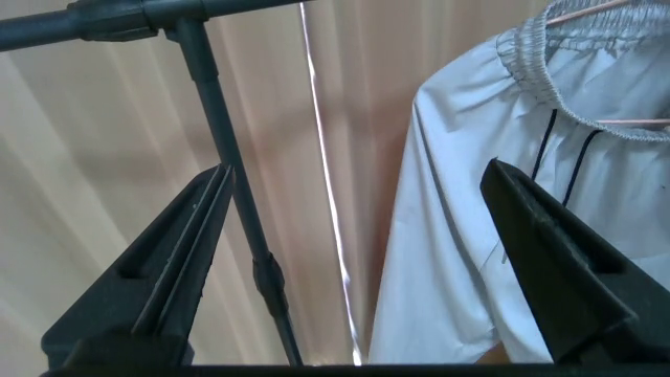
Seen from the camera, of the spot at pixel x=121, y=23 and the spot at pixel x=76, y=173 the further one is the spot at pixel x=76, y=173.
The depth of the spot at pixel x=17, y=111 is 40.5 cm.
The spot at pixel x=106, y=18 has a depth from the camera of 23.3 cm.
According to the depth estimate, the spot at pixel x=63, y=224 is 49.7 cm from the camera.
